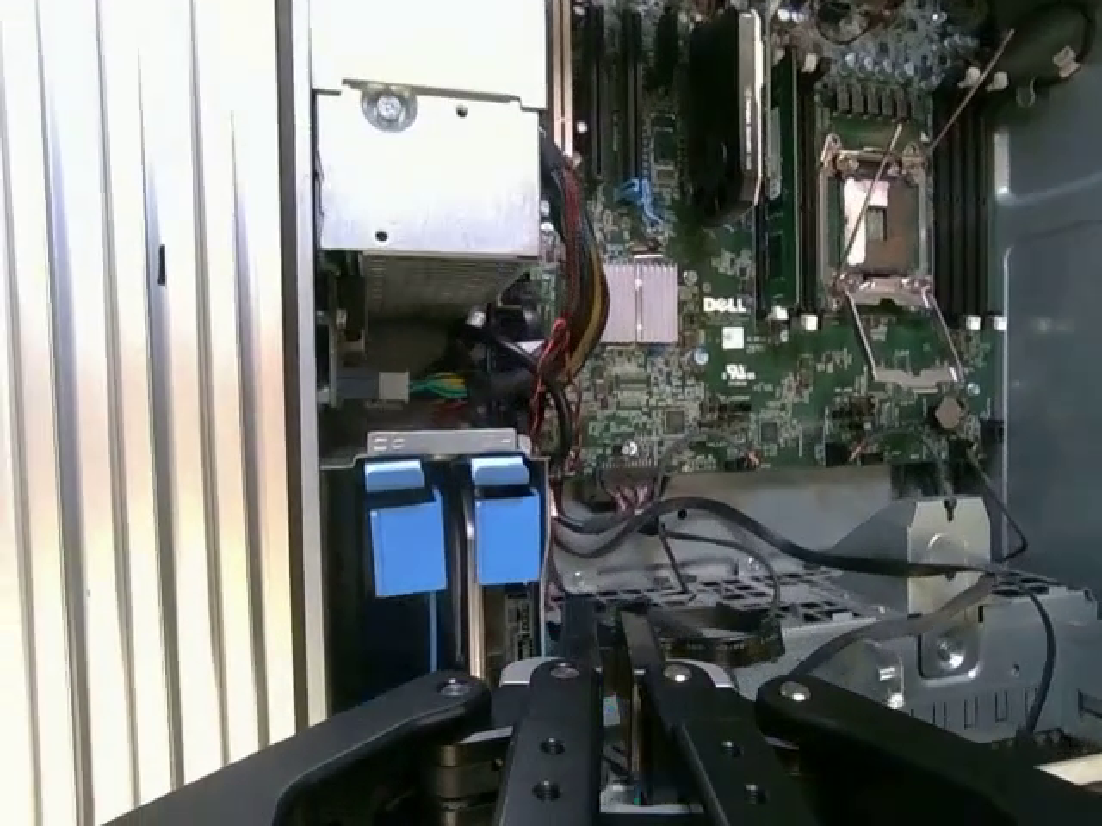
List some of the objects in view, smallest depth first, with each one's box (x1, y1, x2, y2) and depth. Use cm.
- multicolored wire bundle: [410, 373, 467, 401], 27.3 cm
- black cable: [790, 575, 997, 676], 27.9 cm
- black cable: [463, 325, 573, 465], 28.6 cm
- multicolored wire bundle: [530, 134, 610, 456], 29.0 cm
- black cable: [554, 509, 632, 535], 35.6 cm
- silver heat sink: [601, 258, 680, 344], 35.8 cm
- black cable: [654, 428, 747, 497], 36.6 cm
- green motherboard: [573, 55, 1000, 473], 38.7 cm
- metal CPU socket: [818, 134, 930, 294], 40.1 cm

